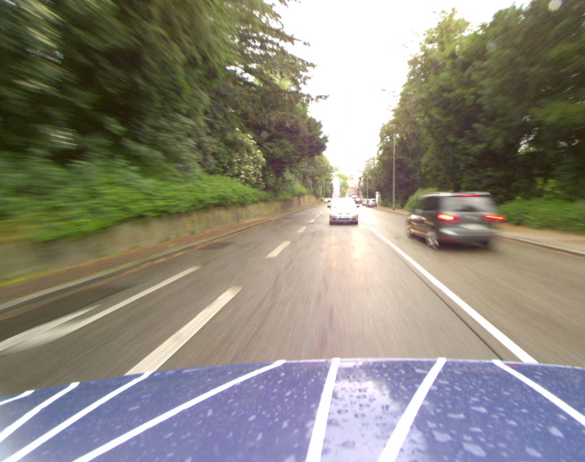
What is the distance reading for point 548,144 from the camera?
11339mm

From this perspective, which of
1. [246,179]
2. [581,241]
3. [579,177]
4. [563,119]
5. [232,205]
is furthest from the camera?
[246,179]

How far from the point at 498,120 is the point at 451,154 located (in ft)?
16.9

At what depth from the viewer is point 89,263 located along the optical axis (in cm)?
868

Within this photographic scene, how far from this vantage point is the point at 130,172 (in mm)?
9901

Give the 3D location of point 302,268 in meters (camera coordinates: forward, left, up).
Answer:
(7.58, -0.30, -0.86)

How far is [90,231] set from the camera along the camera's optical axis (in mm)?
8350

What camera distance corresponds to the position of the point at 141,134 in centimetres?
1268

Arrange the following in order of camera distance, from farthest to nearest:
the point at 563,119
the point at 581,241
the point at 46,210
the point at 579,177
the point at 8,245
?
the point at 579,177
the point at 581,241
the point at 563,119
the point at 46,210
the point at 8,245

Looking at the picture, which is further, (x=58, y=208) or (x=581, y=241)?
(x=581, y=241)

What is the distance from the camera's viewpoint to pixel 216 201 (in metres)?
15.9

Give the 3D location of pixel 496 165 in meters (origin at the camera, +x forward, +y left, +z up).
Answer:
(15.15, -11.02, 3.46)

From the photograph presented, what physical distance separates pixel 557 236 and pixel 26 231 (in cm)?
1504

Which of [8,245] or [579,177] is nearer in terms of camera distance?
[8,245]

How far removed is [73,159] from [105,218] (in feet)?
15.0

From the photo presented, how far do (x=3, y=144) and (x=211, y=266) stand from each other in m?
5.77

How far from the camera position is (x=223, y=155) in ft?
66.9

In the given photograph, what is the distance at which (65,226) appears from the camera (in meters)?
7.93

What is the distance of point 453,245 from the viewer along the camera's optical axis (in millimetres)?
7036

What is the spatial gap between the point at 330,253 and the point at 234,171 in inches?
568

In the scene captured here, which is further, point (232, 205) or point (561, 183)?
point (232, 205)

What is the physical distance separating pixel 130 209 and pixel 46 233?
2.31 metres

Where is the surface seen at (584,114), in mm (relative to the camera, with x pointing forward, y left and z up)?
(7989, -8816, 3467)
